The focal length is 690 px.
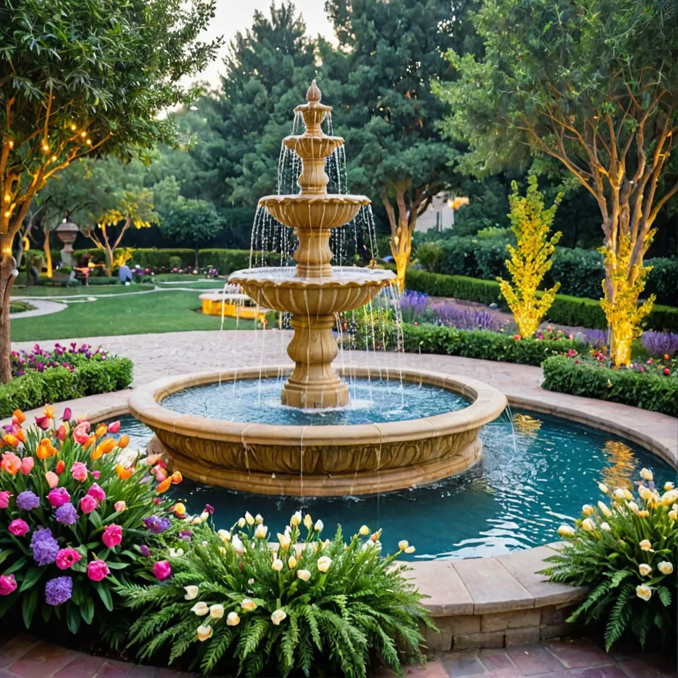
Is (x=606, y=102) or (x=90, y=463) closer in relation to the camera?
(x=90, y=463)

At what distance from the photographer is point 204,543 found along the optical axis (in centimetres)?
419

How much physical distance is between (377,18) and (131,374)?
1973 cm

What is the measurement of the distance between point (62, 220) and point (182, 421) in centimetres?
3208

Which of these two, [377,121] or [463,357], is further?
[377,121]

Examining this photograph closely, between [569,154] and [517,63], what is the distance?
152 inches

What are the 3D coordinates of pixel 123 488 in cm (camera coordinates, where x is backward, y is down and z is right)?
(-435, 94, -136)

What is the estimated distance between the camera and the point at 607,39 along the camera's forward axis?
1121cm

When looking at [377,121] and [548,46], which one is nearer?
[548,46]

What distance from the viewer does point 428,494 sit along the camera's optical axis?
6.59 meters

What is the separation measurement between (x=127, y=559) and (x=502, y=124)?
519 inches

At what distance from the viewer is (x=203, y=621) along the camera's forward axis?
11.8ft

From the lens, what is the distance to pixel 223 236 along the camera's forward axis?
135 feet

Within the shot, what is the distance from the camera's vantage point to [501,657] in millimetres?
3975

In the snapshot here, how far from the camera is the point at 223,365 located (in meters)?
13.3

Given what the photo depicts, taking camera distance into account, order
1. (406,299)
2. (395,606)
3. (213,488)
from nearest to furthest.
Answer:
(395,606)
(213,488)
(406,299)

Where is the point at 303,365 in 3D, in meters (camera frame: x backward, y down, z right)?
(-8.17, 0.32, -0.42)

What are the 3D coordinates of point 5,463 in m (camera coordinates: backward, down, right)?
(-3.99, 0.72, -1.93)

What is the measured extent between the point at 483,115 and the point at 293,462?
36.4ft

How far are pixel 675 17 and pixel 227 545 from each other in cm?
1084

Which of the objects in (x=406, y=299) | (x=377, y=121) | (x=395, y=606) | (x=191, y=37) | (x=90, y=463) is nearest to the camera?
(x=395, y=606)

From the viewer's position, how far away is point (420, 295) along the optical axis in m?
19.0

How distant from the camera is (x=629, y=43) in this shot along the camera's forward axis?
37.6 ft
